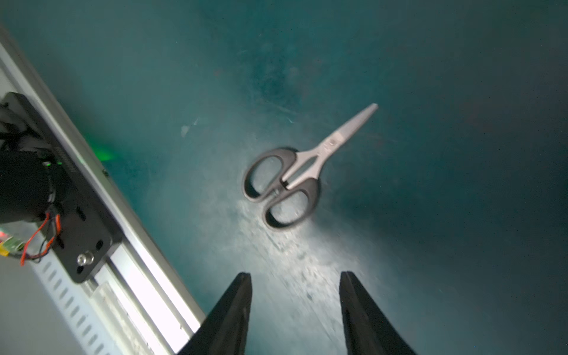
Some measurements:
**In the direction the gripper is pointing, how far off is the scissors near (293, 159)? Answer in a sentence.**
Along where the gripper points, the separation between its tips and the scissors near (293, 159) is 8.4 cm.

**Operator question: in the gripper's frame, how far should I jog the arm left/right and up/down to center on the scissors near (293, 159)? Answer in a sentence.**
In the tool frame, pointing the fingers straight at the scissors near (293, 159) calls for a shift of 0.1 cm right and 2.9 cm up.

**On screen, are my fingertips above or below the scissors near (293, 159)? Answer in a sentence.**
The fingertips appear below the scissors near (293, 159) in the frame.

